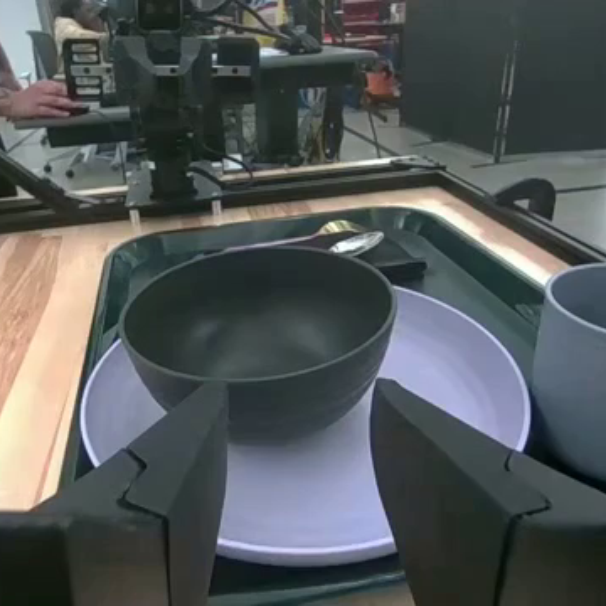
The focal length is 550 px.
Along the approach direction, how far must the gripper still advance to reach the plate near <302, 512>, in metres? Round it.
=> 0.12 metres
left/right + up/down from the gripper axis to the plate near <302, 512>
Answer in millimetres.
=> right: 17 millimetres, down: 131 millimetres
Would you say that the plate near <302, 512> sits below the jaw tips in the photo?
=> yes
